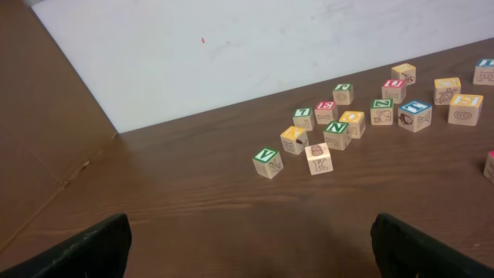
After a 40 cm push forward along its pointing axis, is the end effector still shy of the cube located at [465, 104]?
nope
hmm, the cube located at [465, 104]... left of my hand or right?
right
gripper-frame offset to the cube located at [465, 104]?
right 28.1 cm; down 2.9 cm; forward 23.8 cm
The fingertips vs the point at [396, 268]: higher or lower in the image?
higher
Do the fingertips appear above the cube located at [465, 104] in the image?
nope
